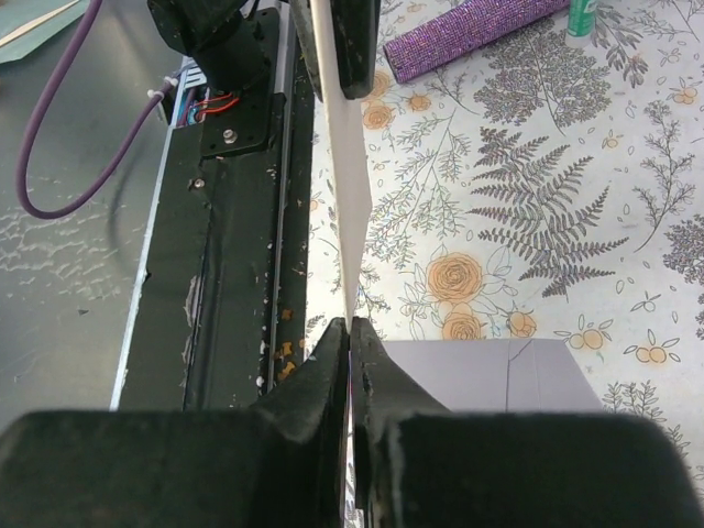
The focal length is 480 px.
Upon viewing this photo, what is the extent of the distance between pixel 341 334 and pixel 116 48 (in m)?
0.630

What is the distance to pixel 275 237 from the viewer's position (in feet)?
1.333

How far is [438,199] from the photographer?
0.377 m

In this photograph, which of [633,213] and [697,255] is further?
[633,213]

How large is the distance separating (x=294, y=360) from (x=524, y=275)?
0.178 meters

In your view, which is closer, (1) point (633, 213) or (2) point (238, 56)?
(1) point (633, 213)

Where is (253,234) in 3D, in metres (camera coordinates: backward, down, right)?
(-0.410, -0.025, -0.085)

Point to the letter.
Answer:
(350, 208)

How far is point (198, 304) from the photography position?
0.391 metres

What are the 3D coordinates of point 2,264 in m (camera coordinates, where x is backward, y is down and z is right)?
(-0.477, 0.001, -0.354)

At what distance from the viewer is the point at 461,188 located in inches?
14.80

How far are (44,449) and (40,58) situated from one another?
781mm

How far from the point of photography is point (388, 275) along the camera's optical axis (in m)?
0.360

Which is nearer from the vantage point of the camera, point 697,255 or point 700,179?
point 697,255

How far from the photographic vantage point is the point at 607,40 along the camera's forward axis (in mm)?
401

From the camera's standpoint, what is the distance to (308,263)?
15.12 inches

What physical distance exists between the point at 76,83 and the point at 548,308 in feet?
1.971

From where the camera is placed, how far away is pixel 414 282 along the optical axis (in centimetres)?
35.2
